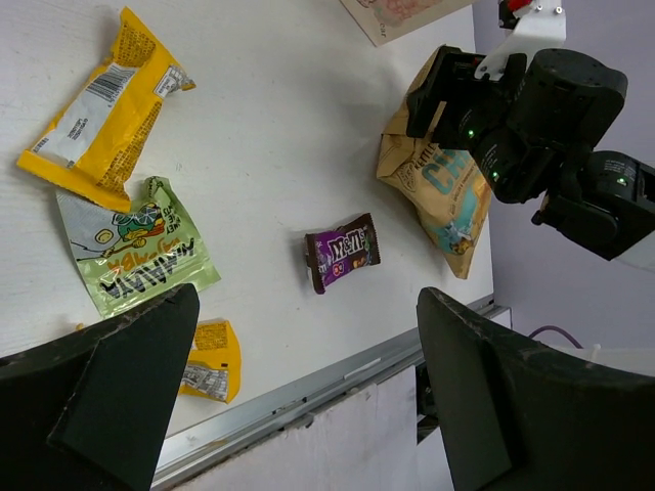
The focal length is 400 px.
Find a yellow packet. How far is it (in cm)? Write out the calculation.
Position in the image: (87, 152)
Endpoints: (70, 189), (167, 50)
Size in pixels = sqrt((167 - 70)^2 + (189 - 50)^2) = 169 px
Actual size: about 11.4 cm
Depth = focal length * actual size / size in pixels = 400 * 11.4 / 169 = 27.0 cm
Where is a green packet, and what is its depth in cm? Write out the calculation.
Position in the image: (144, 251)
Endpoints: (74, 256), (193, 222)
Size in pixels = sqrt((193 - 74)^2 + (256 - 222)^2) = 124 px
Actual size: about 8.3 cm
Depth = focal length * actual size / size in pixels = 400 * 8.3 / 124 = 26.8 cm
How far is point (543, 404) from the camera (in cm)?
6.5
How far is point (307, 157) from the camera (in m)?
0.42
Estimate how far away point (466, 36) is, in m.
0.74
